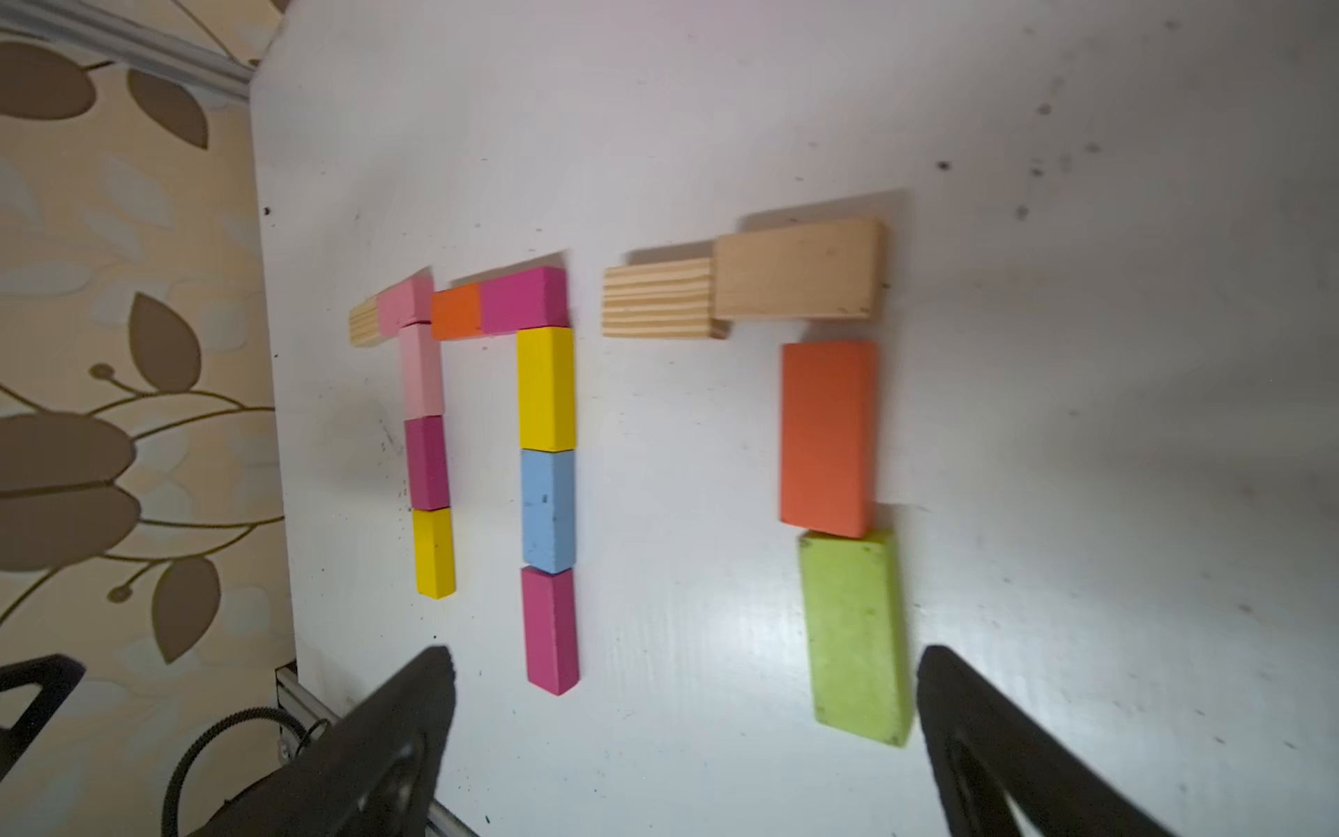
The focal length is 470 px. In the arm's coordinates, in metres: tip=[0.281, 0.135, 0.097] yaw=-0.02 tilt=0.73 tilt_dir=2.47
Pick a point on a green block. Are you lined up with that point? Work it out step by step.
Green block: pixel (856, 629)
Where the gripper would land if lowered straight down: (820, 561)
Offset right in the image ≈ 0.012 m
Offset up in the image ≈ -0.019 m
Image right, in the arm's axes = (cos(yaw), sin(yaw)) = (cos(-0.02), sin(-0.02)) = (1.000, -0.020)
Image up, in the arm's axes = (-sin(yaw), cos(yaw)) = (0.020, 1.000)
Move = offset right × image right + offset up × image up = 0.012 × (1.000, -0.020) + (-0.019) × (0.020, 1.000) = (0.012, -0.019) m
New position = tip + move = (0.281, 0.135) + (0.012, -0.019) = (0.293, 0.116) m
Length of the move = √(0.012² + (-0.019)²) = 0.022 m
Lined up (within 0.02 m)? 0.022 ≥ 0.02, so no
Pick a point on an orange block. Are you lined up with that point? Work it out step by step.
Orange block: pixel (824, 434)
Where the gripper would land if lowered straight down: (820, 561)
Offset right in the image ≈ 0.001 m
Offset up in the image ≈ 0.041 m
Image right, in the arm's axes = (cos(yaw), sin(yaw)) = (cos(-0.02), sin(-0.02)) = (1.000, -0.020)
Image up, in the arm's axes = (-sin(yaw), cos(yaw)) = (0.020, 1.000)
Move = offset right × image right + offset up × image up = 0.001 × (1.000, -0.020) + 0.041 × (0.020, 1.000) = (0.002, 0.041) m
New position = tip + move = (0.281, 0.135) + (0.002, 0.041) = (0.283, 0.176) m
Length of the move = √(0.002² + 0.041²) = 0.041 m
Lined up (within 0.02 m)? 0.041 ≥ 0.02, so no
